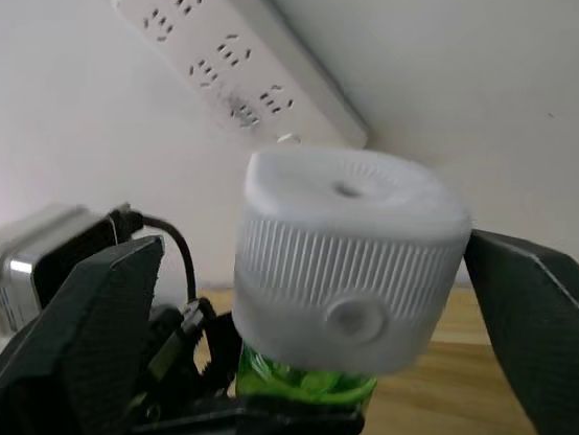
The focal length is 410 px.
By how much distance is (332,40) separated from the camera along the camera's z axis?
279mm

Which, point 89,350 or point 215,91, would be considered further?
point 215,91

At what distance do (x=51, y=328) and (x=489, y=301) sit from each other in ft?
0.281

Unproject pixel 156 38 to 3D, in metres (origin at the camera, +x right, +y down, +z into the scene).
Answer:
(-0.098, -0.132, 0.292)

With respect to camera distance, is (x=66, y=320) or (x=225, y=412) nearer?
(x=66, y=320)

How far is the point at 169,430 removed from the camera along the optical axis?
4.98 inches

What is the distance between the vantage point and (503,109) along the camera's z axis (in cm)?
27.1

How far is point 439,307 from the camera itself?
0.305 feet

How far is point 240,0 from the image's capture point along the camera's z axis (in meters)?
0.251

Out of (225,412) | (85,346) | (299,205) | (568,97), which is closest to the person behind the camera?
(85,346)

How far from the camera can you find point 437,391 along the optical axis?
0.324 metres

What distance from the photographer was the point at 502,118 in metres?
0.276

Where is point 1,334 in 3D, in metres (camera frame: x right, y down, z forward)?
(-0.094, 0.038, 0.131)

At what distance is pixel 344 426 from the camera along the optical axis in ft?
0.355

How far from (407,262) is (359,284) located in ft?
0.035

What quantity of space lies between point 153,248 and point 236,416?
54mm

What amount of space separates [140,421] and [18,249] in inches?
2.78

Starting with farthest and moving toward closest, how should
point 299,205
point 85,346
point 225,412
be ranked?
point 225,412, point 299,205, point 85,346

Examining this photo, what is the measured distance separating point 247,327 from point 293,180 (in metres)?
0.038

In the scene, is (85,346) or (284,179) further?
(284,179)

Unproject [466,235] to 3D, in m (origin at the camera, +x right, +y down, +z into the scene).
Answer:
(0.039, 0.004, 0.091)

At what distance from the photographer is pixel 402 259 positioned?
8.4 centimetres

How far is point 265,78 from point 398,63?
0.092m
